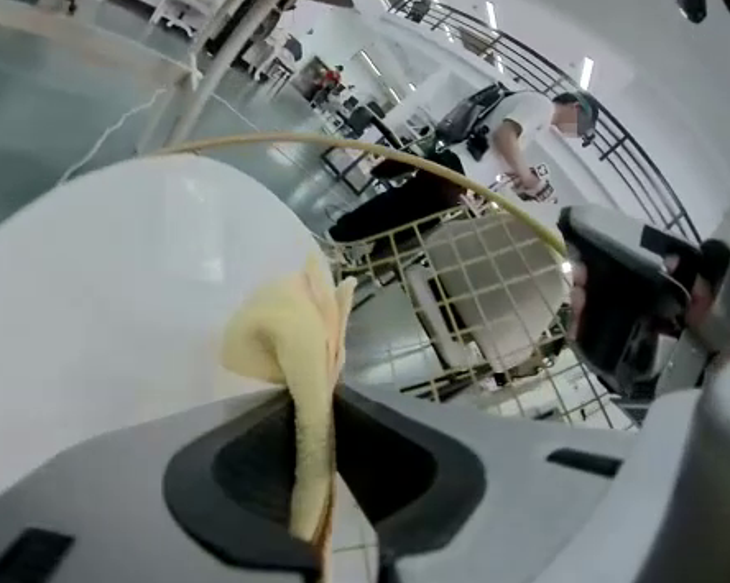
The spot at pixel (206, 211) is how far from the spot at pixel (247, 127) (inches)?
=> Just about 70.7 in.
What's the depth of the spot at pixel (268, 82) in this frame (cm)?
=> About 274.8 cm from the camera.
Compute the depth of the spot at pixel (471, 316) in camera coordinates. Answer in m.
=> 0.633 m.
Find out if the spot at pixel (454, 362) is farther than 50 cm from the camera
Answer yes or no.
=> yes
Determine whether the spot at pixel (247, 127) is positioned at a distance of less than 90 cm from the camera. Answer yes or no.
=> no
